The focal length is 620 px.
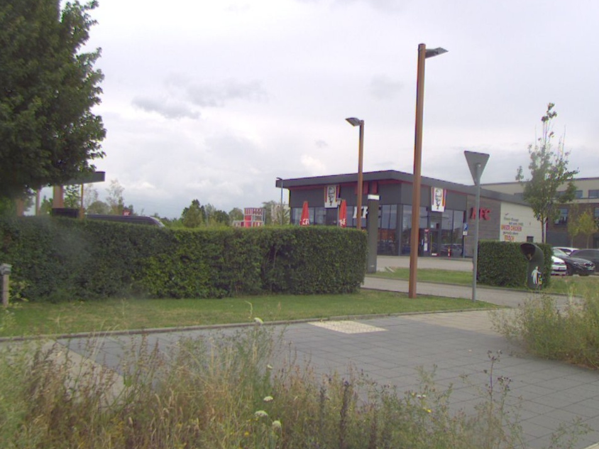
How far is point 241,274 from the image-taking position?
42.8 feet

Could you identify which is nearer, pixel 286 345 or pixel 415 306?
pixel 286 345

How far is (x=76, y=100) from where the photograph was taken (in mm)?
9353

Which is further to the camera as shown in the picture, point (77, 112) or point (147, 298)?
point (147, 298)

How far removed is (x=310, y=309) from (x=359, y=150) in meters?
15.8

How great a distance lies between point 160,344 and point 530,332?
4.55 metres

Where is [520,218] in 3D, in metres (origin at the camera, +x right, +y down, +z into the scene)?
(21.57, -0.47, 61.20)

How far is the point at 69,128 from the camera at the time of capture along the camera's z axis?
9.20m

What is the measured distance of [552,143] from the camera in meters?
21.8

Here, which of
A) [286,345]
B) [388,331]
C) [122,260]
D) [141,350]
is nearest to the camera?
[141,350]

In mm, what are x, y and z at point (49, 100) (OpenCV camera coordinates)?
(-3545, -1684, 8881)

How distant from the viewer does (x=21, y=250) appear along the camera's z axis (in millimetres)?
9962

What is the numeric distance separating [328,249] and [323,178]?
4098cm

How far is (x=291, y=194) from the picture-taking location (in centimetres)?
6056

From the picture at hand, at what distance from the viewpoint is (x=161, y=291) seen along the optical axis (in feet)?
38.8

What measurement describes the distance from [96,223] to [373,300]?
5591mm

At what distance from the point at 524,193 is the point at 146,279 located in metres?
14.5

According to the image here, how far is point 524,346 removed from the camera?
320 inches

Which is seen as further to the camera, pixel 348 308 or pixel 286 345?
pixel 348 308

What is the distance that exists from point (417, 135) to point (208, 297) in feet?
21.6

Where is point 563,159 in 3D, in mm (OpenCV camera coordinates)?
(8915, -2090, 21332)

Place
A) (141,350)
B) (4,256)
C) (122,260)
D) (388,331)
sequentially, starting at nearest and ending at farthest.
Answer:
(141,350), (388,331), (4,256), (122,260)

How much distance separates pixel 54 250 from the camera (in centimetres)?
1039
